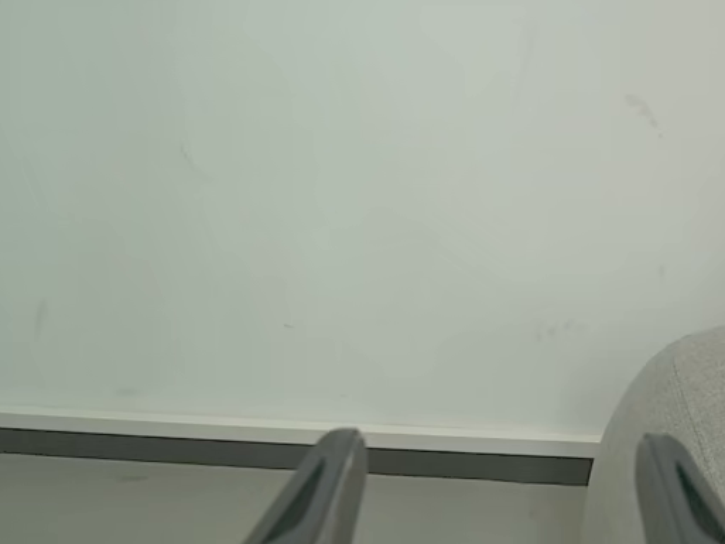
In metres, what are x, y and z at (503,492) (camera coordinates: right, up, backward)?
(0.162, -0.260, -0.785)

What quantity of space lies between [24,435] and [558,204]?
2.307ft

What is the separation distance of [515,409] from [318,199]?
0.306 m

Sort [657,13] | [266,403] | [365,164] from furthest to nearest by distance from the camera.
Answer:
[266,403] → [365,164] → [657,13]

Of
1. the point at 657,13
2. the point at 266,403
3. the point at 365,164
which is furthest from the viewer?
the point at 266,403

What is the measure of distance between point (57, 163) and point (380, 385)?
0.385m

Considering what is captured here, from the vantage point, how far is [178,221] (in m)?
0.767

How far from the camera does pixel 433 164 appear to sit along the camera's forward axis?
68.4 cm

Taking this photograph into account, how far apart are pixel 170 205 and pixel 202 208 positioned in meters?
0.033

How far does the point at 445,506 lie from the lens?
2.536ft

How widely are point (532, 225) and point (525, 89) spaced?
12.4 centimetres

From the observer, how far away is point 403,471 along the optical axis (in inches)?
32.26

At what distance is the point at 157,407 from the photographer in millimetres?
865

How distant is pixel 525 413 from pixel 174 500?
0.422 m

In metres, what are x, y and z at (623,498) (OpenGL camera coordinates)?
(0.152, -0.131, -0.375)

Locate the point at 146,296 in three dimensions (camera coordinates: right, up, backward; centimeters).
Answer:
(-22.9, -3.0, -81.0)

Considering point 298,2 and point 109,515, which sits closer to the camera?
point 298,2

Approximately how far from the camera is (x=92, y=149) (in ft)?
2.491

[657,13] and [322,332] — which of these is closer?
[657,13]

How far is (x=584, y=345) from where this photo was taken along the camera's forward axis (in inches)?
28.10

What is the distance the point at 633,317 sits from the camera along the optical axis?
68.9 cm

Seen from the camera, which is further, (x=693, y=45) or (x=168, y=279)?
(x=168, y=279)

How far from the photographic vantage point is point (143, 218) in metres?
0.775
